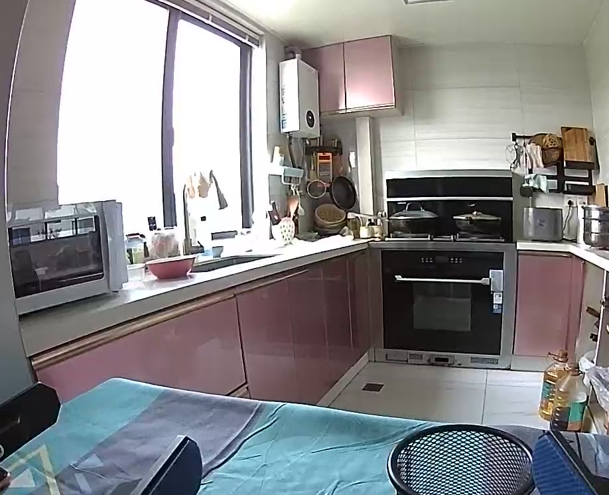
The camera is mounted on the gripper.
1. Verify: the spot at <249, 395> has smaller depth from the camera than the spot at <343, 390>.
yes
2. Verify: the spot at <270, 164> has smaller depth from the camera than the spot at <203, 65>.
no
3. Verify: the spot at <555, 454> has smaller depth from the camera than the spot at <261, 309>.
yes
